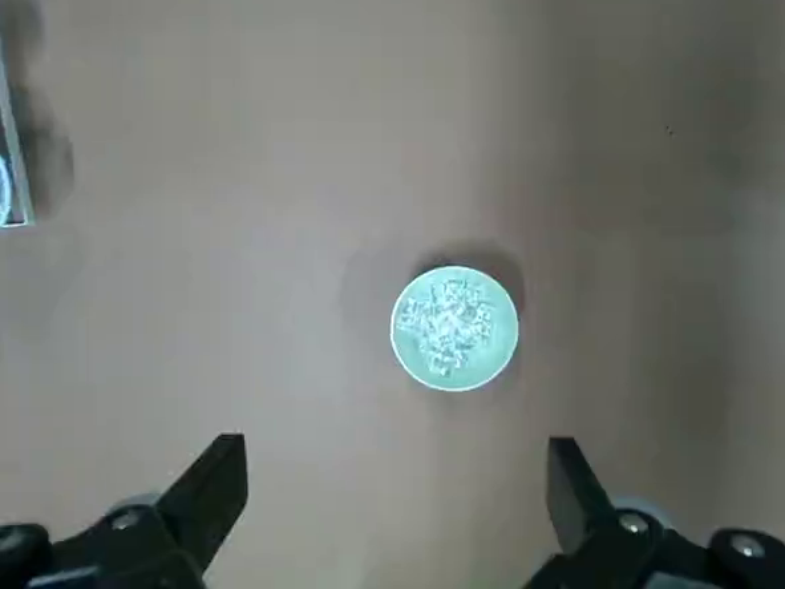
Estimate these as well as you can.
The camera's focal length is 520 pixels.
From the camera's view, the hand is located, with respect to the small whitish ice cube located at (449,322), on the left.
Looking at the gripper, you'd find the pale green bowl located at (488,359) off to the right in this shot.
